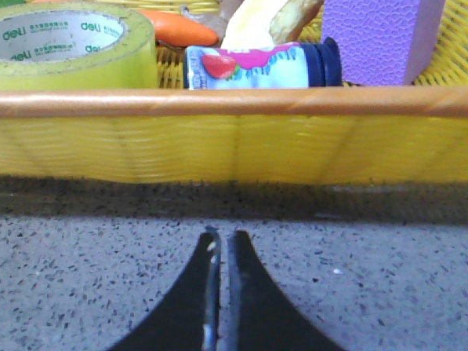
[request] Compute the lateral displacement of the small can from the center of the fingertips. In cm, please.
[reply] Right 3.7 cm
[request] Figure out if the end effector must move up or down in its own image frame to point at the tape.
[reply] Up
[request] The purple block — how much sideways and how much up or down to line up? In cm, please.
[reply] Right 10.1 cm; up 6.6 cm
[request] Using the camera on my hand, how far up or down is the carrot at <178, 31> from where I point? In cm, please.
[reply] Up 5.6 cm
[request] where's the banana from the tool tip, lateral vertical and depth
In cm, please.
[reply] Right 3.8 cm; up 6.6 cm; forward 18.5 cm
